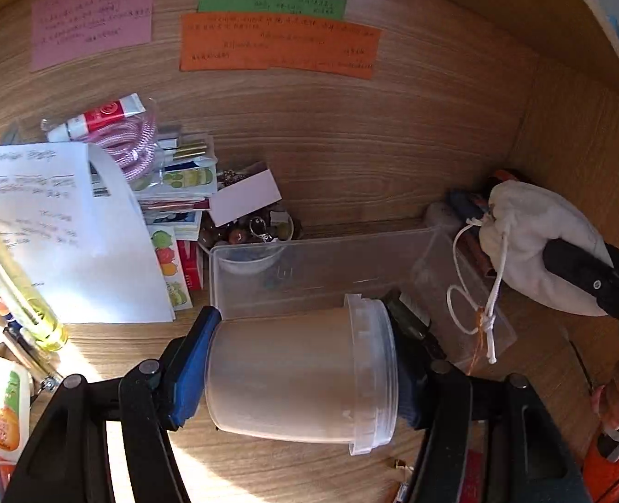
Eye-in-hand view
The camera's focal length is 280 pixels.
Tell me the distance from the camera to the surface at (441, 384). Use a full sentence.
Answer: The distance from the camera to the surface at (441, 384) is 68 mm.
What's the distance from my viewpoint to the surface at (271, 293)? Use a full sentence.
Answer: The distance from the camera to the surface at (271, 293) is 307 mm.
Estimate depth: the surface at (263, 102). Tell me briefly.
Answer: The surface at (263, 102) is at a depth of 267 mm.
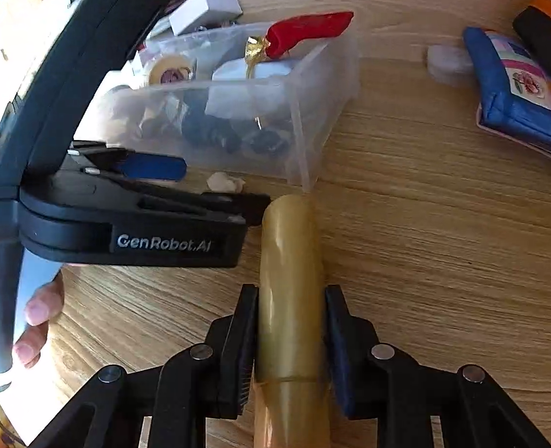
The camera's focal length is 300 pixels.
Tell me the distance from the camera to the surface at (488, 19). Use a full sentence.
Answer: The distance from the camera to the surface at (488, 19) is 225 mm.
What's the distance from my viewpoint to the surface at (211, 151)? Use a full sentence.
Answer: The distance from the camera to the surface at (211, 151) is 205 mm.
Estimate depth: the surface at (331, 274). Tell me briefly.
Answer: The surface at (331, 274) is at a depth of 149 mm.
